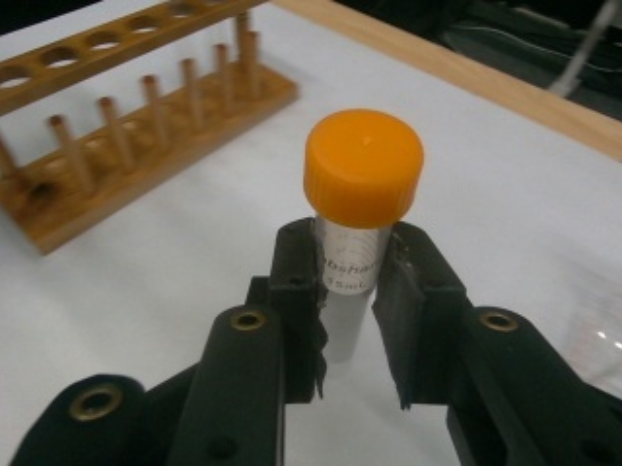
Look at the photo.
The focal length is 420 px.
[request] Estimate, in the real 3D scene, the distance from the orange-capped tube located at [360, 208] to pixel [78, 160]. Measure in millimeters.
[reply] approx. 245 millimeters
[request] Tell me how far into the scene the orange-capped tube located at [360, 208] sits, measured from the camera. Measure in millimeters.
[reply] approx. 64 millimeters
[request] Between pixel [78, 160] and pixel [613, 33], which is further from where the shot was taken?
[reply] pixel [613, 33]
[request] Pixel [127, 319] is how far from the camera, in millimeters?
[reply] approx. 239 millimeters
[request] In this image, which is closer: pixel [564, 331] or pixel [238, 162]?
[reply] pixel [564, 331]
